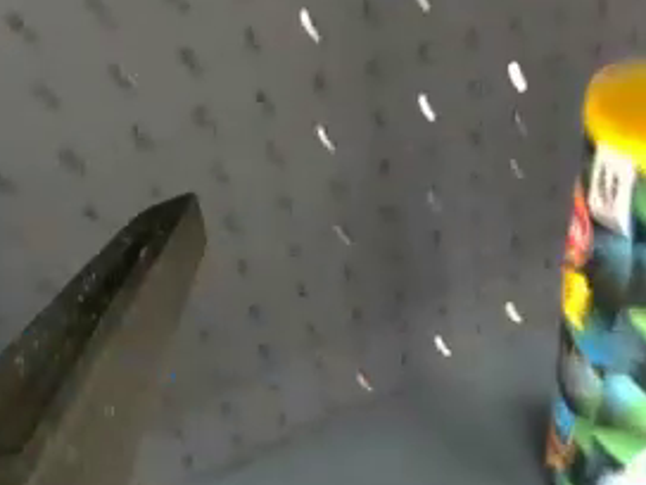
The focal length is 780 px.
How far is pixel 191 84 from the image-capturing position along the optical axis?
0.280 m

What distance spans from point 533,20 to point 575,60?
0.130 feet

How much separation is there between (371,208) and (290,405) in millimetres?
111

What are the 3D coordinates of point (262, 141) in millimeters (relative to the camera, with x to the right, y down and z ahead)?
(-22, -38, 302)

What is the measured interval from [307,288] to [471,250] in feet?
0.304

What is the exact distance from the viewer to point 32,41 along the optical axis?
9.94 inches

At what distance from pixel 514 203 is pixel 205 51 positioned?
0.601 feet

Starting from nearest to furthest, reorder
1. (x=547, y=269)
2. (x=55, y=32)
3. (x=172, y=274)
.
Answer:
(x=172, y=274) → (x=55, y=32) → (x=547, y=269)

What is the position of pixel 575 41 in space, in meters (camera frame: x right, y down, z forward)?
(0.116, -0.092, 0.346)

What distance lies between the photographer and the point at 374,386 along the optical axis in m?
0.408

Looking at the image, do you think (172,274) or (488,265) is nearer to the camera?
(172,274)

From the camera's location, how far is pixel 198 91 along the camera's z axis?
0.283 meters

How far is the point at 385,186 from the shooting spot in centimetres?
34.3

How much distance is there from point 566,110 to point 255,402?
0.676 ft

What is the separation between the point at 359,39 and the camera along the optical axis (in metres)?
0.299

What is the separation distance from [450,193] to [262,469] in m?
0.163

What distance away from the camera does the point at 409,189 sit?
1.147 ft

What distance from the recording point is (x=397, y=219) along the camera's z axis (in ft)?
1.172

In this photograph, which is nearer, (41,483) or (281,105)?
(41,483)

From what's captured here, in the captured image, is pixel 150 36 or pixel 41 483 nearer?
pixel 41 483

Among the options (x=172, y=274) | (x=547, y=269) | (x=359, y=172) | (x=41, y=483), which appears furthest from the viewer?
(x=547, y=269)

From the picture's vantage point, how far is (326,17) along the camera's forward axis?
0.947ft

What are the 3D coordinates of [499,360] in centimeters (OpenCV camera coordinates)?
(10.1, 6.7, 43.0)
